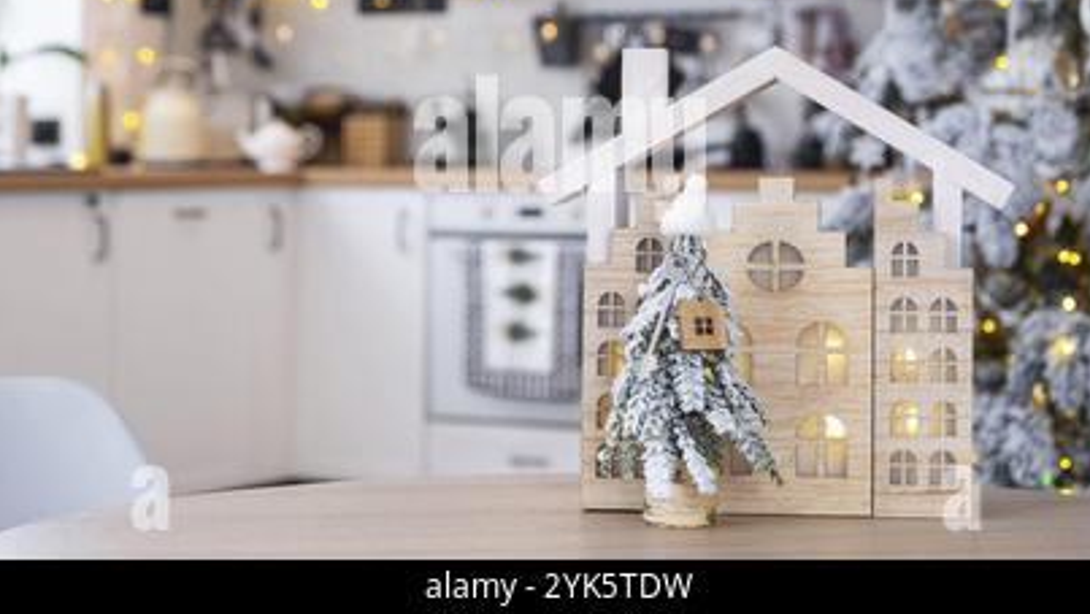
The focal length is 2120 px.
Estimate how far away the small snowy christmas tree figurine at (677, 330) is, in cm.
168.4
